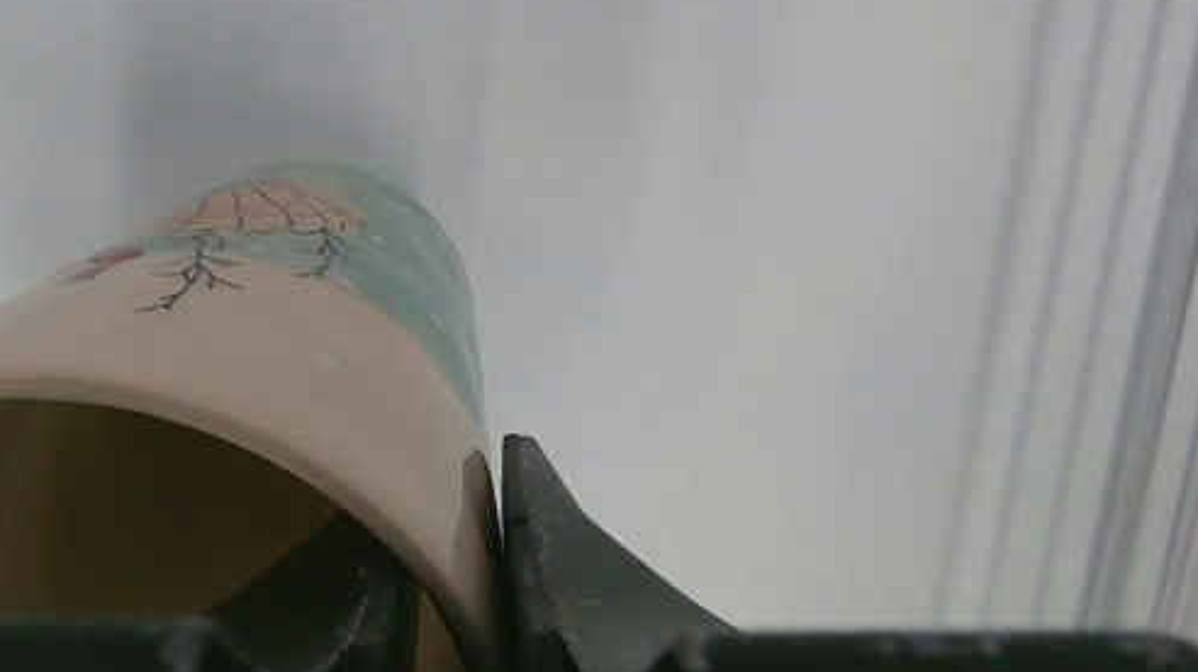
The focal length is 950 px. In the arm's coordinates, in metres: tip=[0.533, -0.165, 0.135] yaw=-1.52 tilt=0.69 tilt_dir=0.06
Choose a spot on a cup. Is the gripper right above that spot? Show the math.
Cup: at (252, 371)
Going straight down, the gripper lands at: (461, 454)
Offset right in the image ≈ -0.021 m
Offset up in the image ≈ 0.024 m
Image right, in the arm's axes = (cos(yaw), sin(yaw)) = (cos(-1.52), sin(-1.52)) = (0.051, -0.999)
Image up, in the arm's axes = (-sin(yaw), cos(yaw)) = (0.999, 0.051)
Move = offset right * image right + offset up * image up = -0.021 * (0.051, -0.999) + 0.024 * (0.999, 0.051) = (0.023, 0.022) m
Target = tip + move = (0.533, -0.165) + (0.023, 0.022) = (0.556, -0.143) m
Distance to move = sqrt(0.023^2 + 0.022^2) = 0.032 m
Lined up (within 0.02 m)? 0.032 >= 0.02, so no
